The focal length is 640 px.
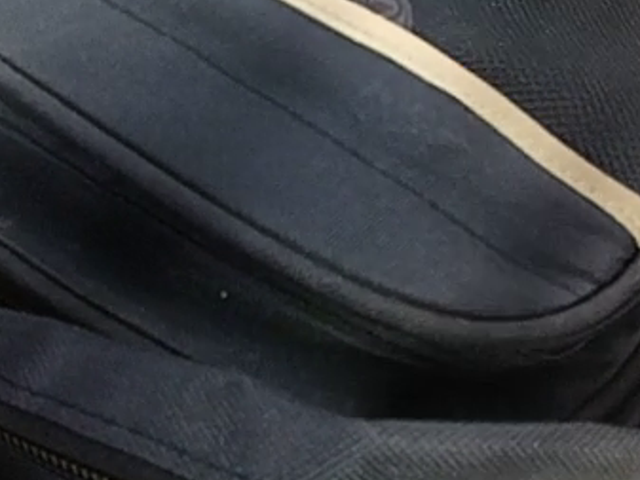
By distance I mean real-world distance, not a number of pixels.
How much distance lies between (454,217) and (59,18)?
0.10 m

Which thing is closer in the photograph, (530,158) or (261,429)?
(261,429)

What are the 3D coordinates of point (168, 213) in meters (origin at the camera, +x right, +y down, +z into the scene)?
(-0.029, -0.005, 0.121)

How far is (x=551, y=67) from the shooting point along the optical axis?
0.14 metres

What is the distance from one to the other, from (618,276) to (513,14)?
6.9 cm

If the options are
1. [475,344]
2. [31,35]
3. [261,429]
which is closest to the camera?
[261,429]

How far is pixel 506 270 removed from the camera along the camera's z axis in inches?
4.53

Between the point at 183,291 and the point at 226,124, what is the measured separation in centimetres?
3.4

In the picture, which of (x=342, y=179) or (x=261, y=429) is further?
(x=342, y=179)

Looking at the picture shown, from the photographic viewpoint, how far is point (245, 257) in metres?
0.12

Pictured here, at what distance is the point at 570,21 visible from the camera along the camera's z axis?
145 mm

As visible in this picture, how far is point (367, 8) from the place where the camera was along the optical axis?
14.0cm

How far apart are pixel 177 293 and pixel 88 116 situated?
0.132ft

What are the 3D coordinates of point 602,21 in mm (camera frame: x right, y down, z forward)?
(71, -58, 147)

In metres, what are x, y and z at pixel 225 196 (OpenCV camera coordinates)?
(-0.018, -0.008, 0.118)

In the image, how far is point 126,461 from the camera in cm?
8.2

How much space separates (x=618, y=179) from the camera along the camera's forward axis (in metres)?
0.13

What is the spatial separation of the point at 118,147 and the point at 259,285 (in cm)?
3.9

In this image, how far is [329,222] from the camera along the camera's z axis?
0.12 metres

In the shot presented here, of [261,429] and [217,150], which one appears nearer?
[261,429]

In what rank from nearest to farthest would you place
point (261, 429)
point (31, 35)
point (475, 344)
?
point (261, 429)
point (475, 344)
point (31, 35)

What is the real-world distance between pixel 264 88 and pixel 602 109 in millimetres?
76

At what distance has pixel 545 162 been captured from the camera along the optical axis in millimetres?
126
